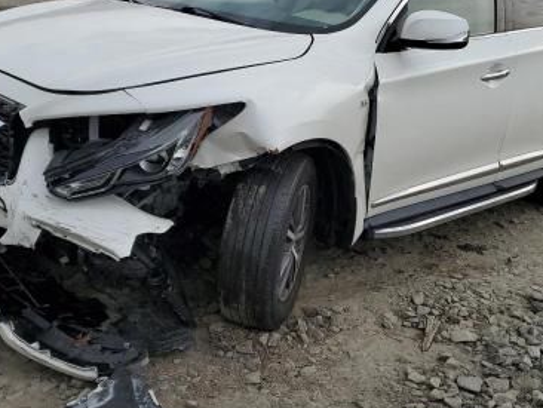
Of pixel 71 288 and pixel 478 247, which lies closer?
pixel 71 288

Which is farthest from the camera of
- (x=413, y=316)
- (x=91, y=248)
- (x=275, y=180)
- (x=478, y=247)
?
(x=478, y=247)

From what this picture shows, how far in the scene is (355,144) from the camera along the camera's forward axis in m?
3.54

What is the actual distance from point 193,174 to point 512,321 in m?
1.85

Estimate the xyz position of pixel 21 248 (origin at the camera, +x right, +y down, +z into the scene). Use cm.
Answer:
(-99, 17, 322)

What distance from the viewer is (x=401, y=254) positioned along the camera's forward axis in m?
4.61

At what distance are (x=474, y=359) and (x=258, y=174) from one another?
1274 mm

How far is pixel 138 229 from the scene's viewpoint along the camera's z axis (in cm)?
280

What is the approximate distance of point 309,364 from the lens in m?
3.41

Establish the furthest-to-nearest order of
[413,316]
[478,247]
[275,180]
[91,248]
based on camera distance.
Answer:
[478,247], [413,316], [275,180], [91,248]

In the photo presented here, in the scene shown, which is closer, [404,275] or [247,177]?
[247,177]

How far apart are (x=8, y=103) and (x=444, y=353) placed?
2.11 meters

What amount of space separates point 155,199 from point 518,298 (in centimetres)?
213

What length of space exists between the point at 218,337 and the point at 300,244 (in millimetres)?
525

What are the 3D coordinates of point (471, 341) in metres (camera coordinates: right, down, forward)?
(0.91, 0.62, 3.74)

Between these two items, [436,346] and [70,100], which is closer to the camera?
[70,100]

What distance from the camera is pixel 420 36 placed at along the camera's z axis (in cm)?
361

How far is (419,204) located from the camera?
13.6 ft

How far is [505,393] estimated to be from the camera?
11.0ft

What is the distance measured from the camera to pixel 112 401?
2919mm

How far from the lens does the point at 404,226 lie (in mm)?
3957

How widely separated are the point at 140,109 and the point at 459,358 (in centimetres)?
179

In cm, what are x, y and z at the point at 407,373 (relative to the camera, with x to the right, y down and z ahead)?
(57, 70, 343)
